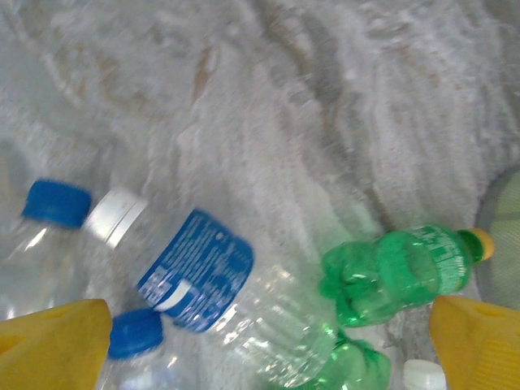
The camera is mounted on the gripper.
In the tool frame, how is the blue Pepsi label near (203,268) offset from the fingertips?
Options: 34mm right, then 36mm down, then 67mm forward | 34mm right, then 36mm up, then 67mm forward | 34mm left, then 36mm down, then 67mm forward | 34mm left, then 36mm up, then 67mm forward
34mm left, then 36mm down, then 67mm forward

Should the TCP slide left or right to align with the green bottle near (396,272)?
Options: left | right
right

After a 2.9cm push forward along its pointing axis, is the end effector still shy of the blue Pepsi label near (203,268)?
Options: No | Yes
Yes

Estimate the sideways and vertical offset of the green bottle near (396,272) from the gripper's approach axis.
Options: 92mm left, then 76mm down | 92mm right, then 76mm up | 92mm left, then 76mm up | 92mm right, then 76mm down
92mm right, then 76mm down

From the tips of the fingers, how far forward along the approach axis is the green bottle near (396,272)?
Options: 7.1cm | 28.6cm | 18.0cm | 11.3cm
11.3cm

